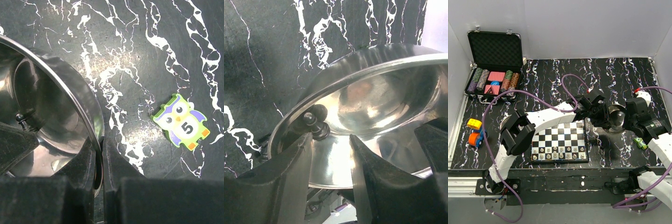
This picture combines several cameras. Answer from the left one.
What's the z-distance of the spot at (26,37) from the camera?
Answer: approximately 276 mm
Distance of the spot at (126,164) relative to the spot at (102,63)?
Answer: approximately 210 mm
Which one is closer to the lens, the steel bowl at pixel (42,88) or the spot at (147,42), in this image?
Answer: the steel bowl at pixel (42,88)
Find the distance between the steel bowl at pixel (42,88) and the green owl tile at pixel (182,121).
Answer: approximately 184 mm
